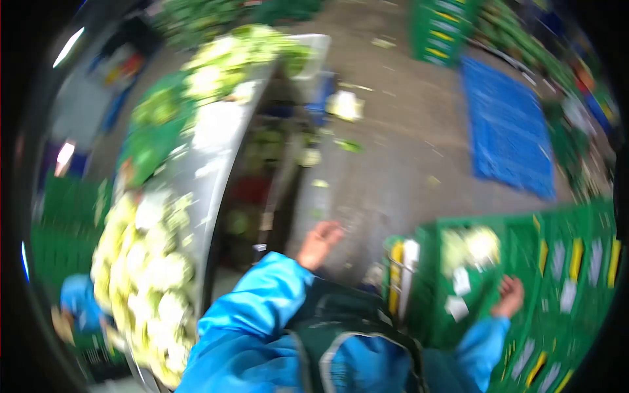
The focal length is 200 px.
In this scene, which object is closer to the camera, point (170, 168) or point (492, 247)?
point (492, 247)

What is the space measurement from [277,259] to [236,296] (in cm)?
11.3

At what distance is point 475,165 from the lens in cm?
104.8

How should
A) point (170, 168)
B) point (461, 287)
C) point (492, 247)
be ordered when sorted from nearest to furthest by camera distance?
1. point (492, 247)
2. point (461, 287)
3. point (170, 168)

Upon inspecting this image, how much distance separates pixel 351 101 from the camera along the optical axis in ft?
4.628

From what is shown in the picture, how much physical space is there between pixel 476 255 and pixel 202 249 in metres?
0.866

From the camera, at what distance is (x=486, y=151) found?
3.336 feet

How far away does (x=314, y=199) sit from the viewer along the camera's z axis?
4.501ft

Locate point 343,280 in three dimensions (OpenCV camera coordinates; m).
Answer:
(0.115, 0.519, 1.146)

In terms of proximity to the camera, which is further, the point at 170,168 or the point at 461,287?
the point at 170,168

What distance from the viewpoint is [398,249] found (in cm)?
64.7

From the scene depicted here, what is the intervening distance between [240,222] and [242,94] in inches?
22.80

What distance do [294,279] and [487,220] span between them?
1374mm

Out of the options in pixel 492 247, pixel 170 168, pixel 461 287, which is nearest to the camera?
pixel 492 247

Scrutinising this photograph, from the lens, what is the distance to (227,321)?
0.250 m

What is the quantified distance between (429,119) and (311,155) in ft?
2.887

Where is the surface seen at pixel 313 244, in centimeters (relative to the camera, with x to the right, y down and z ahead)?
(-2.5, 10.2, 40.8)

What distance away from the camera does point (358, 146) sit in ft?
4.439

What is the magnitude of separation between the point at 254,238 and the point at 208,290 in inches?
15.40

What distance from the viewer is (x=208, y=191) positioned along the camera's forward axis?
23.62 inches

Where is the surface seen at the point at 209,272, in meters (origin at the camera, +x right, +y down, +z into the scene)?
(-0.400, 0.266, 0.572)

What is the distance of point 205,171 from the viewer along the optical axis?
2.041 ft
